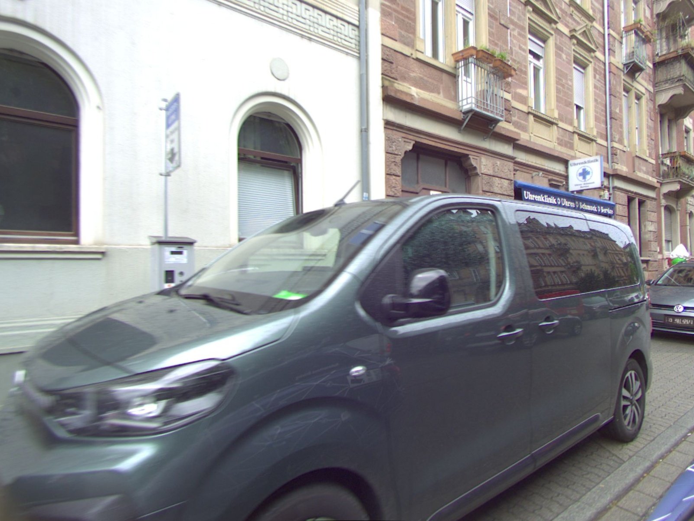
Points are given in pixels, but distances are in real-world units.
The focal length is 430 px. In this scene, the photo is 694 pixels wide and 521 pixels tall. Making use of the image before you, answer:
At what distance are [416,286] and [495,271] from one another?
0.50 meters

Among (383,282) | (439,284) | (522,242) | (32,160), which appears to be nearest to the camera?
(522,242)

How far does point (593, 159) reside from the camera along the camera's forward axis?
1101cm

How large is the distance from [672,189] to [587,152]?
705 centimetres

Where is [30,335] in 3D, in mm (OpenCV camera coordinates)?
(-3074, 702, 4252)

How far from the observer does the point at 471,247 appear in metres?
2.79

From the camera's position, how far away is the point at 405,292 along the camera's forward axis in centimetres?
316

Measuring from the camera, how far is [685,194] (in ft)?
58.0

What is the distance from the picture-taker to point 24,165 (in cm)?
707

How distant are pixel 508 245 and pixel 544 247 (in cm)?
20

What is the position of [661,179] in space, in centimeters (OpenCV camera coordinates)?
(1208, -300, 1627)

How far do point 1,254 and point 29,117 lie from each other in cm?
146

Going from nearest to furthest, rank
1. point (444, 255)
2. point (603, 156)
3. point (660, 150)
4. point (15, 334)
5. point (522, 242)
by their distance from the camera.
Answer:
point (444, 255) < point (522, 242) < point (15, 334) < point (603, 156) < point (660, 150)

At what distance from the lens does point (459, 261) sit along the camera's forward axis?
8.32 ft

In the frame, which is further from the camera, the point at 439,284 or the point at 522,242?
the point at 439,284

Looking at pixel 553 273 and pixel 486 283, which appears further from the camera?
pixel 553 273

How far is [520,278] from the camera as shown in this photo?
251 centimetres

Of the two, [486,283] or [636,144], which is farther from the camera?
[636,144]

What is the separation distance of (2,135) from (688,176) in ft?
69.8

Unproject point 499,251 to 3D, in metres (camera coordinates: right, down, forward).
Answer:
(0.93, -0.06, 2.60)

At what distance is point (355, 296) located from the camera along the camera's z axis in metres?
3.57

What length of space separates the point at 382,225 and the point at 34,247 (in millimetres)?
3916

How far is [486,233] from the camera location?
2647 mm
